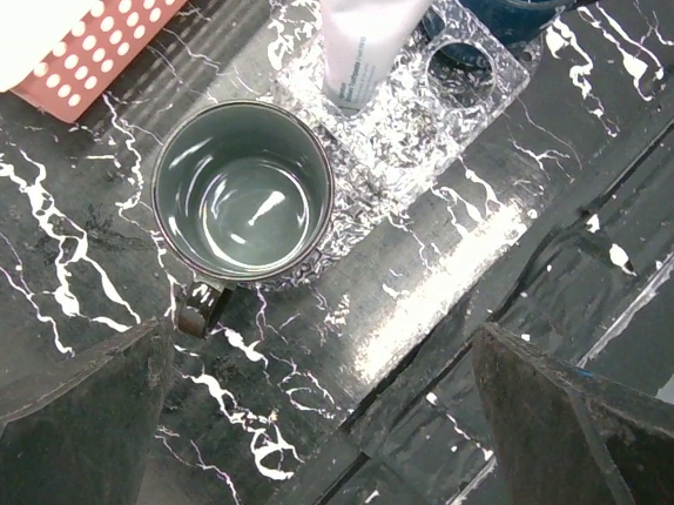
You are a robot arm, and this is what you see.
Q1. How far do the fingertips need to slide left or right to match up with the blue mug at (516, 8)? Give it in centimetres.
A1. 10.3 centimetres to the right.

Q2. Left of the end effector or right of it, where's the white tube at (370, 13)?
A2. Right.

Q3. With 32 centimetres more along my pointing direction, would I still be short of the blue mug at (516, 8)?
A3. No.

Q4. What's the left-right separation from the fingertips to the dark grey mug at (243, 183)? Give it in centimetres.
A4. 5.3 centimetres to the left.

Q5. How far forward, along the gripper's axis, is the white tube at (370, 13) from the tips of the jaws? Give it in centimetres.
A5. Approx. 12.7 centimetres.

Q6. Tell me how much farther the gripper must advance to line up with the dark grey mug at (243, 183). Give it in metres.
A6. Approx. 0.172 metres.

